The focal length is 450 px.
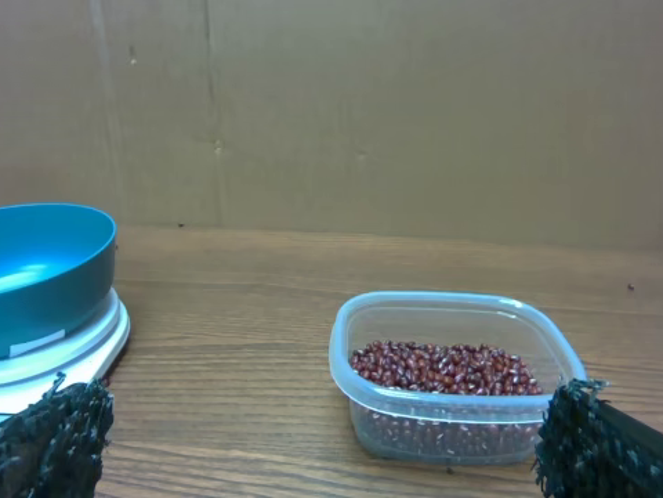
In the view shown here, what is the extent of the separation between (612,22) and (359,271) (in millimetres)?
398

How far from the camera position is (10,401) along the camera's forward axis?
0.31 m

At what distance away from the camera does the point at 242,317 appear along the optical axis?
44.4 centimetres

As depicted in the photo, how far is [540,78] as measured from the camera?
0.53m

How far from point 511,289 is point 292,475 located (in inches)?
13.05

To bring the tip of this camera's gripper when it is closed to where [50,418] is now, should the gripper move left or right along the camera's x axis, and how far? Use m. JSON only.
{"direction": "left", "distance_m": 0.048}

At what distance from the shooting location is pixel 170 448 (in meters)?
0.30

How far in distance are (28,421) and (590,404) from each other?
99mm

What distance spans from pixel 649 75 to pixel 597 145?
0.301 feet

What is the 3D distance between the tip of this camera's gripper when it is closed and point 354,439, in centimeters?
24.2

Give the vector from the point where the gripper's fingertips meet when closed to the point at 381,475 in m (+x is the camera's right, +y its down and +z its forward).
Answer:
(0.033, 0.112, 0.194)

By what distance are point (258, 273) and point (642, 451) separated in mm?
474

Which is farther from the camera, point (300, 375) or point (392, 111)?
point (392, 111)

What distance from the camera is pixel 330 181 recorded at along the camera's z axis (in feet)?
1.97

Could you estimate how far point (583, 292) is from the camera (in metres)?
0.50

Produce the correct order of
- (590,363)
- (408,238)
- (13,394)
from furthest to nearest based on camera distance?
(408,238) → (590,363) → (13,394)

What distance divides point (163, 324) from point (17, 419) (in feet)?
1.22

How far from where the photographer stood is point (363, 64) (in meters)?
0.53

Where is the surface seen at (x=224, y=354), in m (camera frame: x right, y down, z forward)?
(-0.093, 0.092, 0.392)

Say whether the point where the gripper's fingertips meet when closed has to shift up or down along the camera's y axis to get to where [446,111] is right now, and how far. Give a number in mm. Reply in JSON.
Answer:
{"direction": "up", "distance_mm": 203}

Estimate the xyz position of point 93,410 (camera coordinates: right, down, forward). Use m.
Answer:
(-0.048, 0.032, 0.089)

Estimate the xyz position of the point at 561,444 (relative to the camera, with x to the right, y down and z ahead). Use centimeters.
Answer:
(4.7, 4.0, 9.1)

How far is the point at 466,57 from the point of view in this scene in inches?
20.55

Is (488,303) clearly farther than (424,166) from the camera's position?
No

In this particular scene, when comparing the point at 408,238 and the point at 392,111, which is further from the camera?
the point at 408,238

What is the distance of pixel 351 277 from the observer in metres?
0.52

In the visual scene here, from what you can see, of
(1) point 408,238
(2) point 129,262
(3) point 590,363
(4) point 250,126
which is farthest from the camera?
(1) point 408,238
